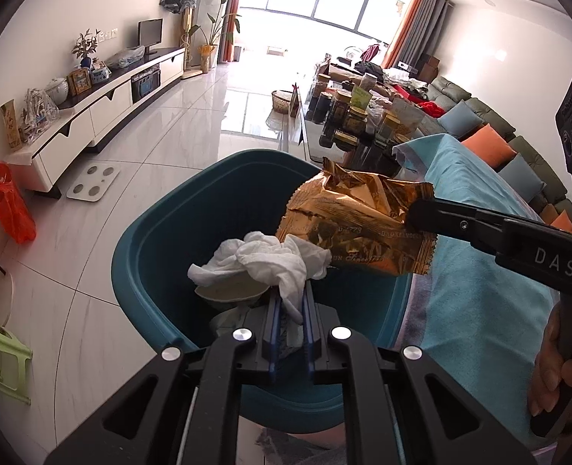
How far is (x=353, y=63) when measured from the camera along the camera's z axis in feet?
8.938

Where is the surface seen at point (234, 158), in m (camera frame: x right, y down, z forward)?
(-0.047, -0.067, 0.200)

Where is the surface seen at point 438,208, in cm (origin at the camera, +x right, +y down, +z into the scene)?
(8.5, -1.3, 10.9)

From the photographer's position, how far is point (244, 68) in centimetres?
263.9

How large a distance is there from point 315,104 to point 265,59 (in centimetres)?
336.6

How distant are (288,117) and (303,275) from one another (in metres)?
1.861

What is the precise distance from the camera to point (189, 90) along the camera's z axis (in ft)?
6.141

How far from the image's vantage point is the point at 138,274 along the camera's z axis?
12.1 cm

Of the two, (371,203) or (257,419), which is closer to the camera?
(257,419)

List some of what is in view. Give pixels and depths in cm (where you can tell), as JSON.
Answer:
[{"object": "green stool", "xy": [5, 360]}, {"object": "pale paper bowl", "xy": [232, 292], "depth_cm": 13.9}, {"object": "teal trash bin", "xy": [156, 250], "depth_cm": 15.3}, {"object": "crumpled white tissue", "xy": [266, 261], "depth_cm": 11.2}, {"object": "crinkled gold snack wrapper", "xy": [349, 220], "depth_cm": 12.7}, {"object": "white scale", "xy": [94, 182], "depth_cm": 92.9}]

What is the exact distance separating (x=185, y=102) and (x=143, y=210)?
132.2cm

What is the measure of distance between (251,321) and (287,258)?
3.6 cm

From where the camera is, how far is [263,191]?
234 millimetres

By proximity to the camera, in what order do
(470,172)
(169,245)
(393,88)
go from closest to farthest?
(169,245) < (470,172) < (393,88)

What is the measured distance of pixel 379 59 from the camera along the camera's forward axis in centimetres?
270.0

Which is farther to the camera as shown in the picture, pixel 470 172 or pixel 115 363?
pixel 115 363

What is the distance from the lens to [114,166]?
1.039 meters

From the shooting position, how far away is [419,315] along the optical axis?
0.139 metres
